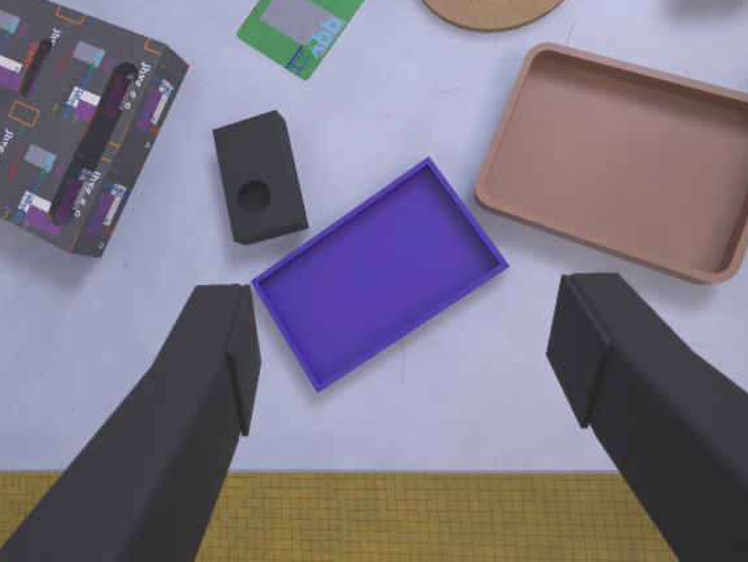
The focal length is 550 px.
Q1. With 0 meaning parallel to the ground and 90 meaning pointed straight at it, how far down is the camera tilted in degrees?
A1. 80°

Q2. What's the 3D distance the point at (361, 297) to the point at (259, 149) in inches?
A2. 4 inches

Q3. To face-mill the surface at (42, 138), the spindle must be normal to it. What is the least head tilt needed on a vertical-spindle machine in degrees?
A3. 0°

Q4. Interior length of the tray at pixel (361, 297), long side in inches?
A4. 4 inches

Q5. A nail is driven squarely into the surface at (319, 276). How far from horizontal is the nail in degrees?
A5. 90°

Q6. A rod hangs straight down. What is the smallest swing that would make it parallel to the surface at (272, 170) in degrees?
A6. 90°

